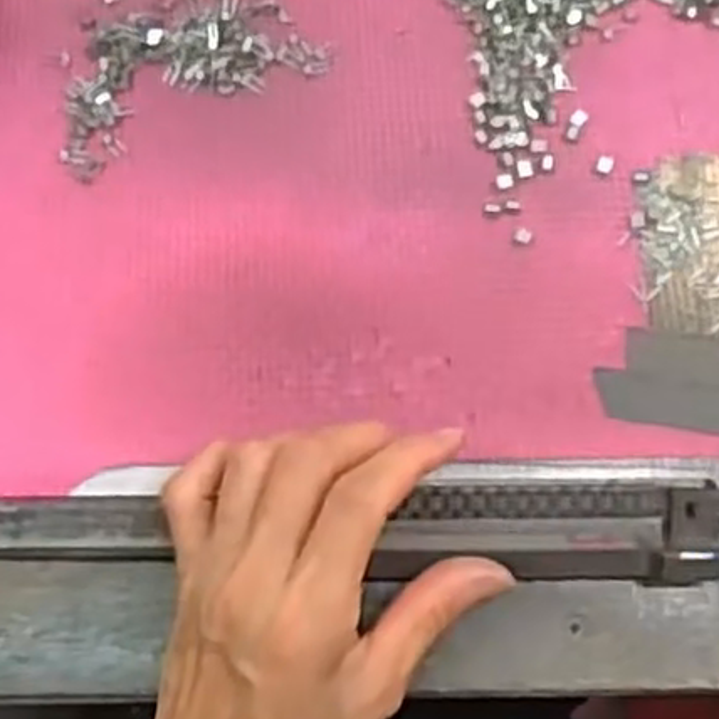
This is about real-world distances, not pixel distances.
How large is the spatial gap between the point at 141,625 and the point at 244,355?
101mm

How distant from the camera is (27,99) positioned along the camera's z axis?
1.462 ft

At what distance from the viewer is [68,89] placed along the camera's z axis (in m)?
0.444

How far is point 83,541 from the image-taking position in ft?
1.296

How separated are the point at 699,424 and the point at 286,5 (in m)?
0.232

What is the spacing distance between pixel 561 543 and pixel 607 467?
0.033 metres

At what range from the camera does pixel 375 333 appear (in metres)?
0.413

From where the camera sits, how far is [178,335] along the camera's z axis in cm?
42.0

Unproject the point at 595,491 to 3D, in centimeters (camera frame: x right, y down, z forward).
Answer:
(8.1, 4.5, 38.3)

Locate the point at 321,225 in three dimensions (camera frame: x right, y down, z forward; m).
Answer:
(-0.014, -0.051, 0.426)

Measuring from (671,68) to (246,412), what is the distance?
0.705 feet

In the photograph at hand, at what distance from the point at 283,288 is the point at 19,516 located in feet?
0.398

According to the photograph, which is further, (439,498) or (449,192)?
(449,192)

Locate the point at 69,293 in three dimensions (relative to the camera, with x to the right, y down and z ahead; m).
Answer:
(-0.109, -0.025, 0.429)

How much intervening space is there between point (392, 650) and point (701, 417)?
0.455ft

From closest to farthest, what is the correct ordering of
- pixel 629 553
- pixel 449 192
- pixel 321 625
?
pixel 321 625
pixel 629 553
pixel 449 192

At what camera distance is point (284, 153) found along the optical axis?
1.428ft

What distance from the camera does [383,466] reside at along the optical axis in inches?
13.81

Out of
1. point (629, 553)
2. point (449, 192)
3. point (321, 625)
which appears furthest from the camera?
point (449, 192)

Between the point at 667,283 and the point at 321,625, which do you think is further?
the point at 667,283

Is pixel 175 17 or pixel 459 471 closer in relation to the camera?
pixel 459 471

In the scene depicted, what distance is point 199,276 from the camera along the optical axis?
426 mm

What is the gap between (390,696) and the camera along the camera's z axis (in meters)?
0.363
